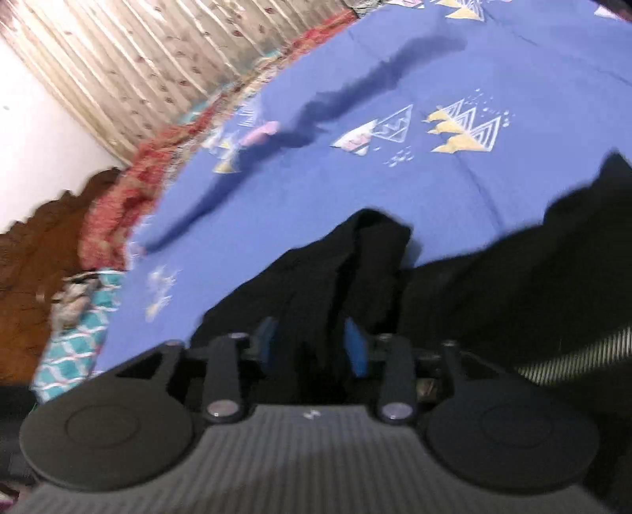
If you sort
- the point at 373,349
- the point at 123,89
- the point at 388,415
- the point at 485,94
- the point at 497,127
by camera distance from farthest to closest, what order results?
the point at 123,89 > the point at 485,94 > the point at 497,127 > the point at 373,349 > the point at 388,415

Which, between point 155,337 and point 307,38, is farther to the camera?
point 307,38

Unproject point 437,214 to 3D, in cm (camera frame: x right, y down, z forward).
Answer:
(12.3, -4.2, 26.3)

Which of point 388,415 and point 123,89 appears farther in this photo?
point 123,89

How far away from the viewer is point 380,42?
48.6 centimetres

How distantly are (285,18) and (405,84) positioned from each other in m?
0.94

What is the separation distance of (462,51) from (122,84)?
1.58 metres

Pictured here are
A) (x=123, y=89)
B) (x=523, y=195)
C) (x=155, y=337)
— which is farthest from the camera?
(x=123, y=89)

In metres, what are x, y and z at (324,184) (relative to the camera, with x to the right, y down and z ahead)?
(0.022, -0.112, 0.439)

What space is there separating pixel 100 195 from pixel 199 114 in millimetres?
669

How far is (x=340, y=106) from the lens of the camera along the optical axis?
528 millimetres

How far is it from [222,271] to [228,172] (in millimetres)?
284

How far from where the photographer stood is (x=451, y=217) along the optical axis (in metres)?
0.25

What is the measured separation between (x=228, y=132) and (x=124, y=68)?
106.9 centimetres

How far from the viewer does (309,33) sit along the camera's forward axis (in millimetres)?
811

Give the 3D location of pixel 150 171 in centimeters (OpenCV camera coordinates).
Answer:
(-62.1, -33.6, 99.2)

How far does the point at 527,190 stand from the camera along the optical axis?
20.3 cm

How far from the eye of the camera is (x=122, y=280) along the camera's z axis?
89.1cm

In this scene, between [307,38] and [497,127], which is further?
[307,38]

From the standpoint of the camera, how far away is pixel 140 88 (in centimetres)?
117.9

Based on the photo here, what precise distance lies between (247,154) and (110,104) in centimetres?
131.5

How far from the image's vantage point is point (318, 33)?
749mm

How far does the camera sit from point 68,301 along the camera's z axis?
2.409ft
